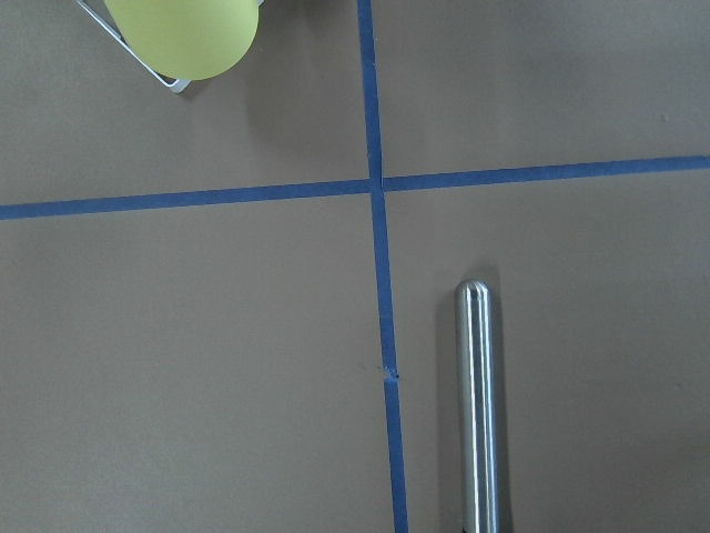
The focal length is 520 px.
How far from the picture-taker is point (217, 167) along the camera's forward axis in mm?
364

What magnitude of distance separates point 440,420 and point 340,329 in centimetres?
9.8

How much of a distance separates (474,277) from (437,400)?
92 mm

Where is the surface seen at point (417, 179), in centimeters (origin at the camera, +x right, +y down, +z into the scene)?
(4.4, -6.4, 36.5)

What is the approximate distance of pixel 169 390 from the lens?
1.216 feet

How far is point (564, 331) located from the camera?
14.51 inches

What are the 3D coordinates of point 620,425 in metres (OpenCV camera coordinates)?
(0.191, 0.113, 0.371)

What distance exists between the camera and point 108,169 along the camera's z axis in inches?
14.35

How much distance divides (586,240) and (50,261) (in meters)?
0.381

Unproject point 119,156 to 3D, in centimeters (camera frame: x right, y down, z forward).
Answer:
(-16.7, -8.0, 36.4)

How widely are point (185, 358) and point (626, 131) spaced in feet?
1.152

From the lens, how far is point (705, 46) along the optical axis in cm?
36.1

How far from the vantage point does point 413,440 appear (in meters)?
0.372

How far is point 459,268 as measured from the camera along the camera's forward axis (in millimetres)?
367

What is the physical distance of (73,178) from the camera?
0.365 m

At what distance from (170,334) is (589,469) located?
1.040 ft

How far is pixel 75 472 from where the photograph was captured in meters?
0.373

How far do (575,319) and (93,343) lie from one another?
13.57 inches
